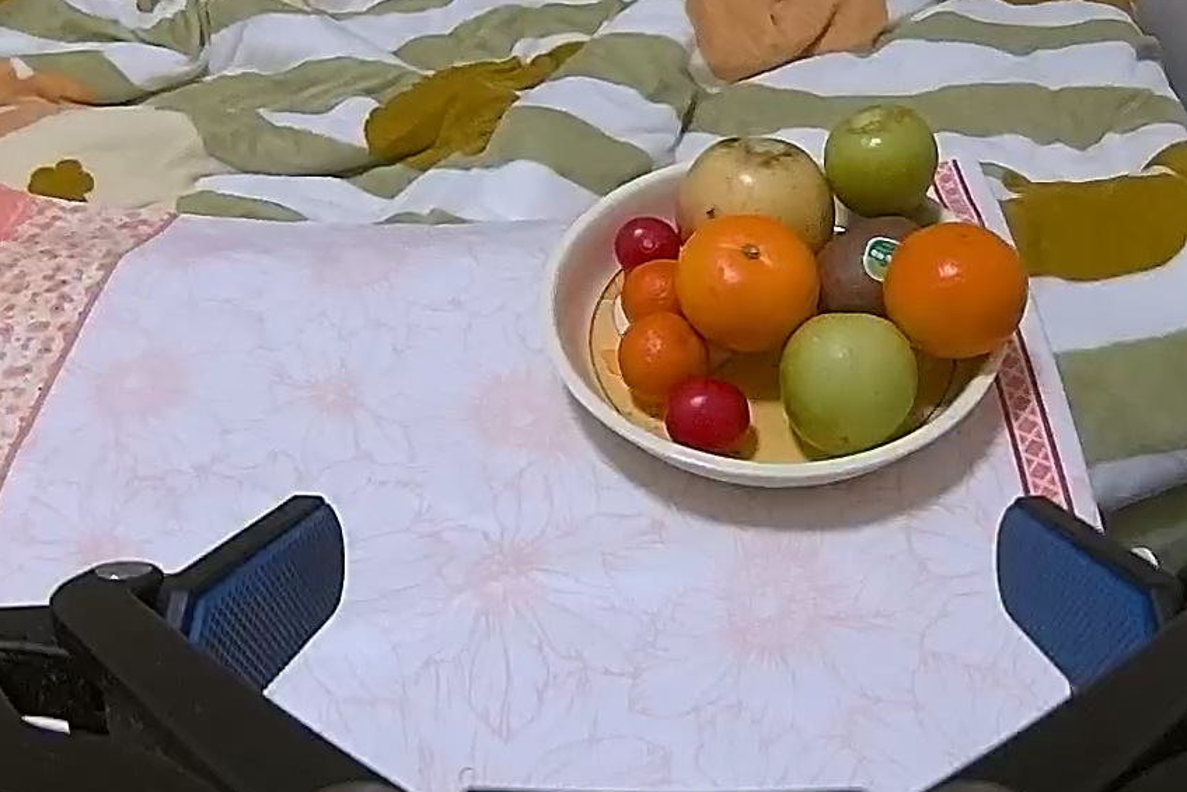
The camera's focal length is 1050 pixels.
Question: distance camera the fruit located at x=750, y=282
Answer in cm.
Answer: Close to 40.4 centimeters.

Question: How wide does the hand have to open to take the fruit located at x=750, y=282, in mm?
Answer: 56 millimeters wide.

